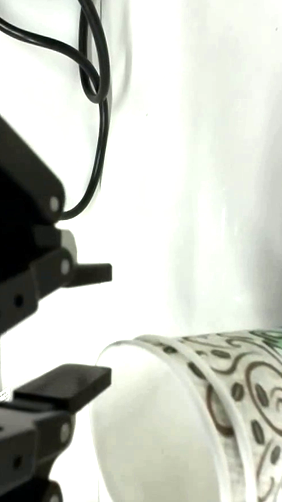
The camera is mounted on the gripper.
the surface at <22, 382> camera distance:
428 mm.
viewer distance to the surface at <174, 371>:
145 mm.
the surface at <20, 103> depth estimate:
380 mm.
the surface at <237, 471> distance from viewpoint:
134 mm.
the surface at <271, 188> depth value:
257 mm.
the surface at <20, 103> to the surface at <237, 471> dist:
350 mm.
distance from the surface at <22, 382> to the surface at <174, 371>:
326 mm.
